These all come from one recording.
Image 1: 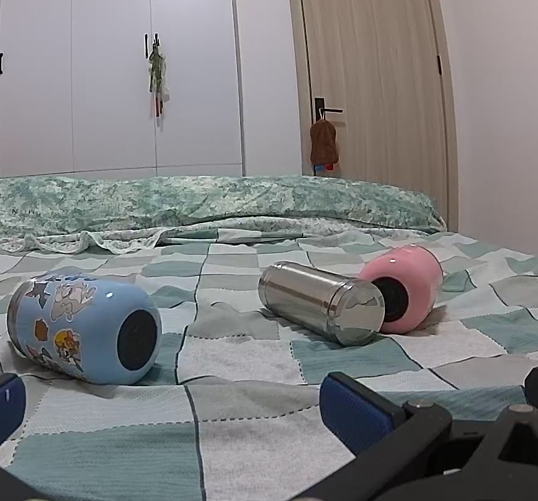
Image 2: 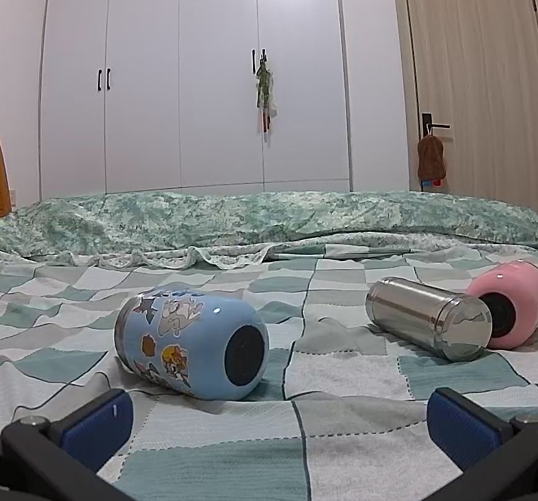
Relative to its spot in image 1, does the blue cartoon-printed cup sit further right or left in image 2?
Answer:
Right
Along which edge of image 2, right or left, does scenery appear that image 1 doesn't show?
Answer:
Left
